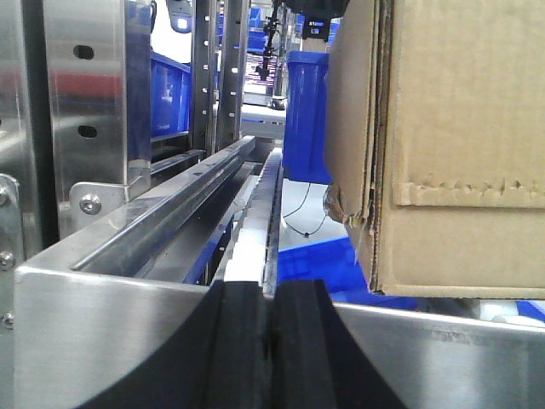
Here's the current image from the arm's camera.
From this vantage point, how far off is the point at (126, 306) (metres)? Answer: ~0.170 m
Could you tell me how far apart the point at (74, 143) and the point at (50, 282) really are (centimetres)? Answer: ~13.8 cm
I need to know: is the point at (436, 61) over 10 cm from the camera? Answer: yes
